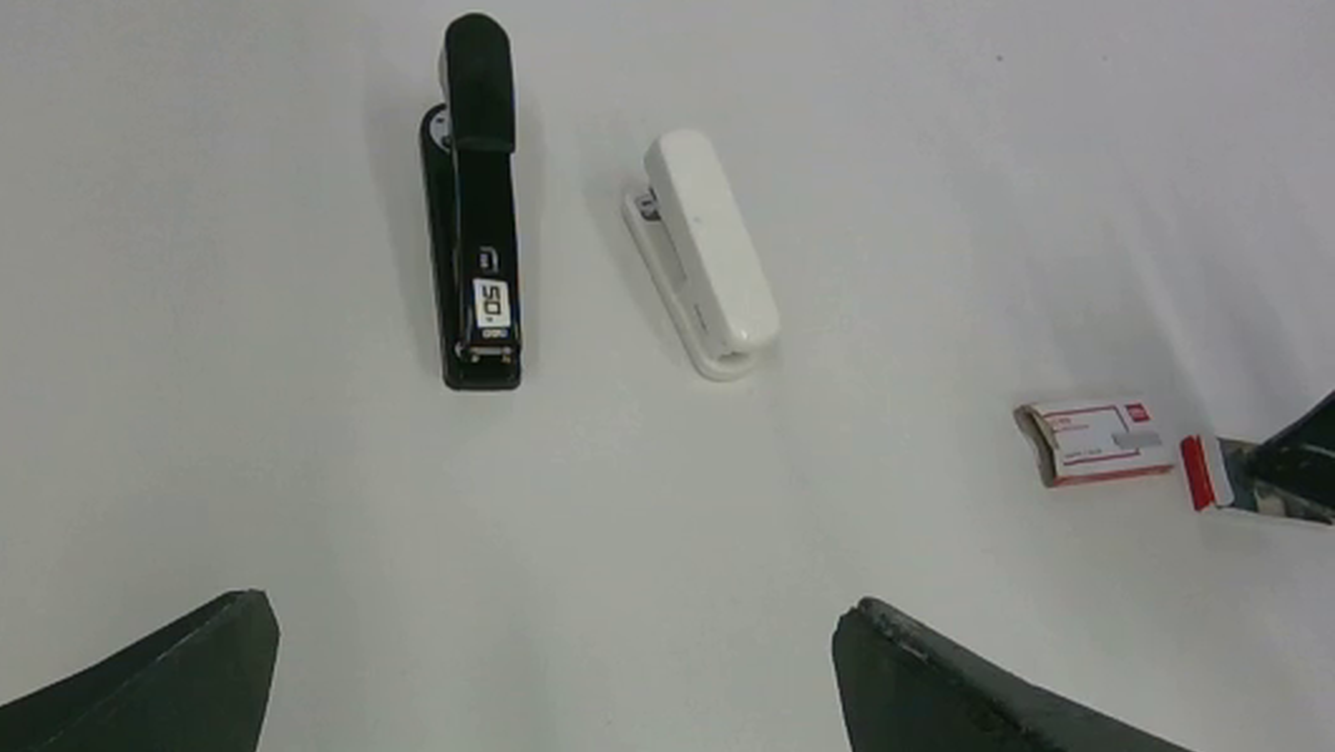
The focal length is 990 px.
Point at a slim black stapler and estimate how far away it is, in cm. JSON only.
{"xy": [466, 137], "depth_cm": 39.3}
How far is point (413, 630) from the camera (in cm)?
36.7
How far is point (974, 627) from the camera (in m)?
0.412
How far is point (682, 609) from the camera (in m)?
0.390
